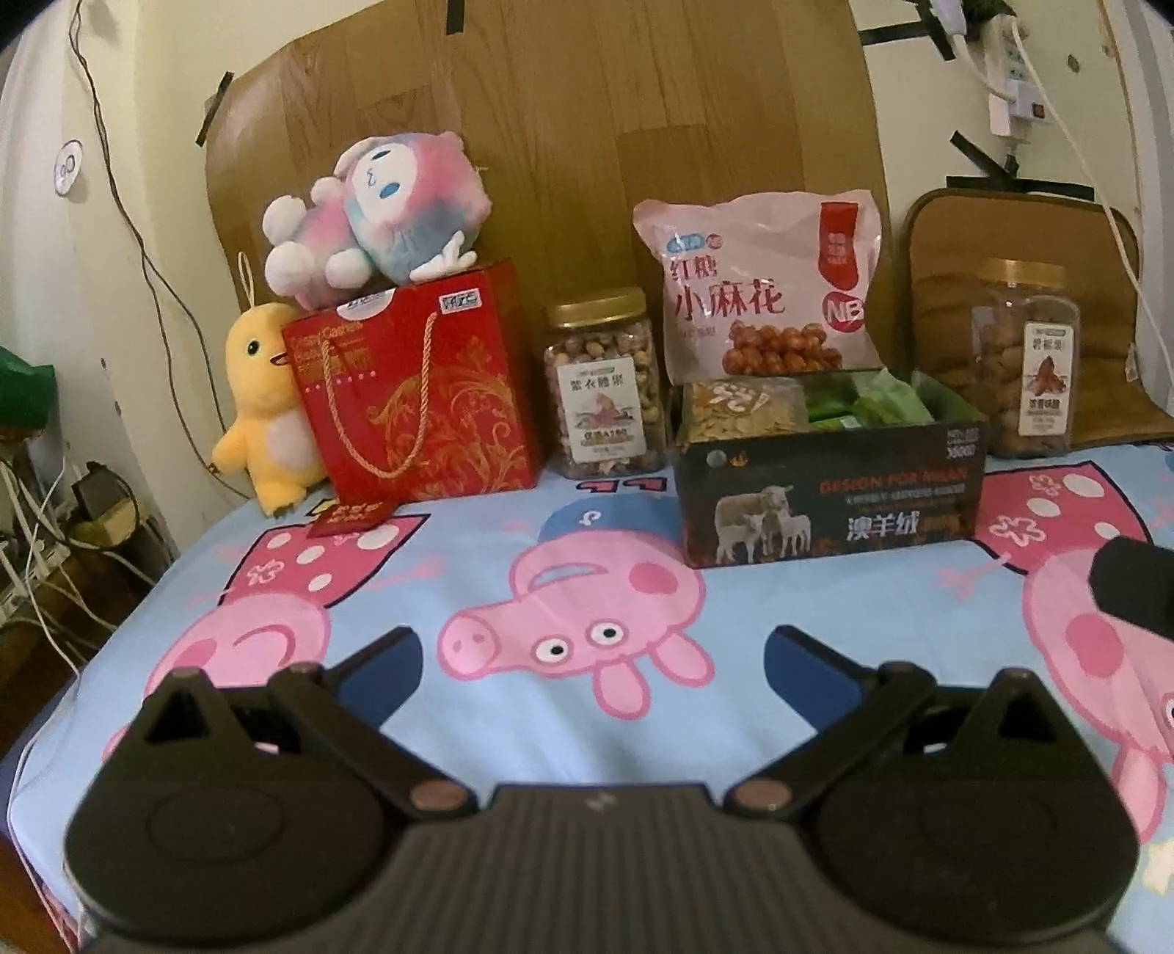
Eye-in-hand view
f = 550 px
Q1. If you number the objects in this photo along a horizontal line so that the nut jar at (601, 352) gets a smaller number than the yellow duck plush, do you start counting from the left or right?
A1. Right

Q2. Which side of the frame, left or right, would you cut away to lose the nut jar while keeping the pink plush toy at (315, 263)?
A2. Right

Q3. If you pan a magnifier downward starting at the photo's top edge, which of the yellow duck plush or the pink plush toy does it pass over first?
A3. The pink plush toy

